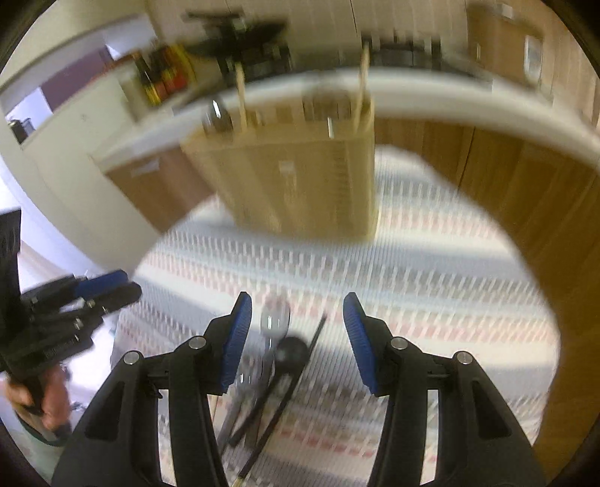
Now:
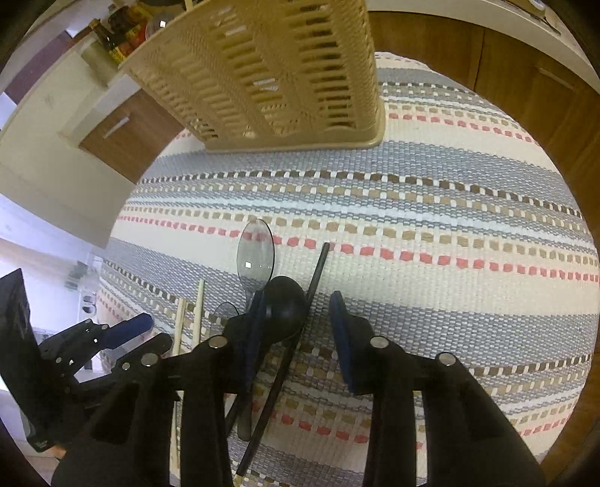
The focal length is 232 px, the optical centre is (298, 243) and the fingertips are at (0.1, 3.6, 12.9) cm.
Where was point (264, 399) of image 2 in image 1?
[270, 418]
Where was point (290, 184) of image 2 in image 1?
[303, 264]
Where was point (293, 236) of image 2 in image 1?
[302, 305]
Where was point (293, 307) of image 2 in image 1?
[300, 353]
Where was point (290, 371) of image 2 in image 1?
[292, 397]
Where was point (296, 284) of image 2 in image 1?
[301, 340]
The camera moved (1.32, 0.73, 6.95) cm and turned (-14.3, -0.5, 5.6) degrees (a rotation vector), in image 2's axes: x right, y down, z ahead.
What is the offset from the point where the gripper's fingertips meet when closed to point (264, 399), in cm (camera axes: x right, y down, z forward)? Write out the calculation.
In image 1: (270, 418)
Lens distortion: too large to triangulate
Estimated depth: about 13.4 cm
Right of the camera: about -2.4 cm
Down from the camera: about 11.0 cm
From the fingertips = (right, down, depth) - fingertips = (-2.4, 11.0, 13.4) - (0.1, 3.6, 12.9) = (-2.5, 7.4, 0.5) cm
Between the fingers? no
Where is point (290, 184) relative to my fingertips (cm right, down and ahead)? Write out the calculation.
In image 1: (303, 264)
Lens distortion: too large to triangulate
Estimated depth: about 18.1 cm
Right of the camera = (x - centre x) * depth / focal length = (290 - 298) * 18.1 / 232 = -0.6 cm
Down from the camera = (y - centre y) * depth / focal length = (184 - 243) * 18.1 / 232 = -4.6 cm
From the fingertips = (right, down, depth) - fingertips = (-0.6, -4.6, 18.1) - (0.1, 3.6, 12.9) = (-0.7, -8.2, 5.2) cm
Between the fingers? no
